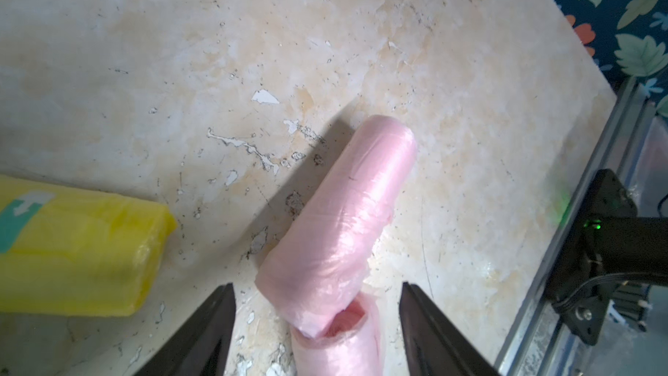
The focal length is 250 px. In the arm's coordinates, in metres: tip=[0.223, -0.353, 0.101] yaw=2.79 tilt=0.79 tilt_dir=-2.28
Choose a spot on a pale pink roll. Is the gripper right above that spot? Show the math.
Pale pink roll: pixel (313, 272)
Where the gripper would land: (296, 277)
Offset right in the picture ≈ 0.009 m
Offset up in the picture ≈ 0.002 m
Picture right, in the arm's axes = (cos(yaw), sin(yaw)) = (cos(2.79), sin(2.79)) = (-0.939, 0.344)
Picture up, in the arm's axes = (-sin(yaw), cos(yaw)) = (-0.344, -0.939)
Move = offset right · picture right + offset up · picture up = 0.009 · (-0.939, 0.344) + 0.002 · (-0.344, -0.939) = (-0.009, 0.001) m
New position = tip + move = (0.223, -0.353) + (-0.009, 0.001) = (0.214, -0.352) m
Distance to move = √((-0.009)² + 0.001²) = 0.009 m
Lined up (within 0.02 m)? 0.009 < 0.02, so yes
